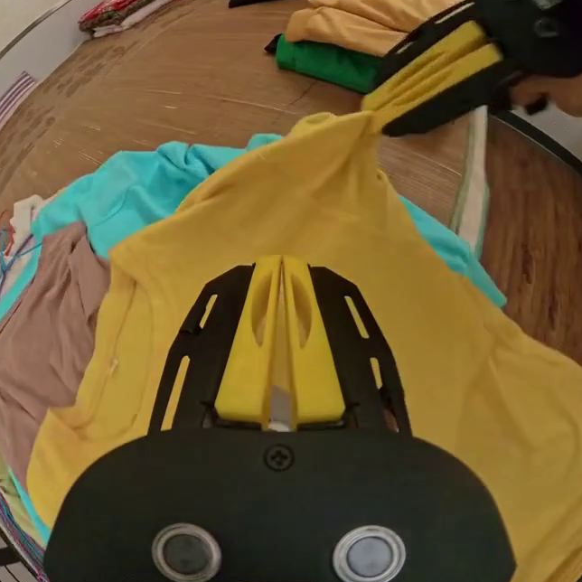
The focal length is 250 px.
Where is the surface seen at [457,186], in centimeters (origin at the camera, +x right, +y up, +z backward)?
(22.6, 13.4, -27.8)

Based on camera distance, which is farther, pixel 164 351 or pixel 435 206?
pixel 435 206

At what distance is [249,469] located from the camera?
0.048 m

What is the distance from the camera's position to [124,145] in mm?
370

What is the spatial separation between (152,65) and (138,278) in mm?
712

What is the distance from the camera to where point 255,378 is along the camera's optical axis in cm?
7.2

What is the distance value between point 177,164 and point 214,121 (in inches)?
5.54

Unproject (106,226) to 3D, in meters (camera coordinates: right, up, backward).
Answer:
(-0.219, 0.071, -0.245)

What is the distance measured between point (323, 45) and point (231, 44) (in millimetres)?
323

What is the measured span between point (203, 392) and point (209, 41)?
2.777 feet

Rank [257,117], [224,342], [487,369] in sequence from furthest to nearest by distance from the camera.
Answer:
1. [257,117]
2. [487,369]
3. [224,342]

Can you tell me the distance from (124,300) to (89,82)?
96.5 centimetres

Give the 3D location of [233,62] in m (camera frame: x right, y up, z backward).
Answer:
(-0.129, 0.501, -0.407)

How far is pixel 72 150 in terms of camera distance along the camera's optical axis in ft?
1.308

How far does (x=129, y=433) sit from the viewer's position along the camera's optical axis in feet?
0.651

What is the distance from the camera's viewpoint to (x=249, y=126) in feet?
1.114

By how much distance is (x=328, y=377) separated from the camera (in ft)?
0.239

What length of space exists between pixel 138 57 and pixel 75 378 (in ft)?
3.059

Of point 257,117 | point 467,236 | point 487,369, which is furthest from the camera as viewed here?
point 257,117

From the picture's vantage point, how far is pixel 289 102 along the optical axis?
0.347 m

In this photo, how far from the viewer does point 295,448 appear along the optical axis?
2.05 inches

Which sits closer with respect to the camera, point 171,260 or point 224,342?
point 224,342

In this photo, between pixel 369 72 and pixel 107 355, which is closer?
pixel 107 355
